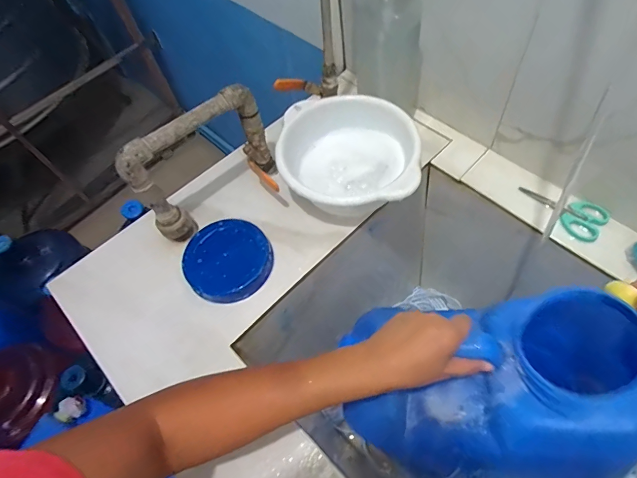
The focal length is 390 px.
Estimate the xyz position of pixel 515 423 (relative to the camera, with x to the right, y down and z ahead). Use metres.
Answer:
(0.192, 0.180, 0.363)

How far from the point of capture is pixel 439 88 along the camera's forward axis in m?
0.642

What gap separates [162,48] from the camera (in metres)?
1.627

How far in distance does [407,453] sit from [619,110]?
18.42 inches

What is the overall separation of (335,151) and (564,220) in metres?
0.358

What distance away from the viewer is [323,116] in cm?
62.4

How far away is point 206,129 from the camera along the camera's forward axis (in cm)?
99.4

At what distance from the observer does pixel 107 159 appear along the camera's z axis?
1.932 meters

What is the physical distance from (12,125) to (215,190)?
4.141 ft

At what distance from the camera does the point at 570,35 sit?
16.75 inches

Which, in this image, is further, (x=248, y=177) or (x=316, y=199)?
(x=248, y=177)

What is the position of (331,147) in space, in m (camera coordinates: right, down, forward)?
(0.024, -0.147, 0.628)

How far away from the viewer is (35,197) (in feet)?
5.923

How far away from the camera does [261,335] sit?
0.554m

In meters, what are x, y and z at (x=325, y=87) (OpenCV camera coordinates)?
(0.014, -0.243, 0.625)

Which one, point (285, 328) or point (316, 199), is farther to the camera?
point (285, 328)

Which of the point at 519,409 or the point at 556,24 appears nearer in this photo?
the point at 519,409

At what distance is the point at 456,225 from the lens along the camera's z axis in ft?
2.892

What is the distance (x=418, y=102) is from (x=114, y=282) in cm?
57.0

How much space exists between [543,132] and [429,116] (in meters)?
0.204

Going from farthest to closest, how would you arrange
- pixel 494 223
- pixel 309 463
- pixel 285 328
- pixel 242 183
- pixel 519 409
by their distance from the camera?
pixel 494 223, pixel 242 183, pixel 285 328, pixel 309 463, pixel 519 409

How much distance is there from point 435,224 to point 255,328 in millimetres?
532

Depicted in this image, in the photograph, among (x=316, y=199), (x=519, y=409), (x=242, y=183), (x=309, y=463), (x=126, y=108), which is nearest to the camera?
(x=519, y=409)
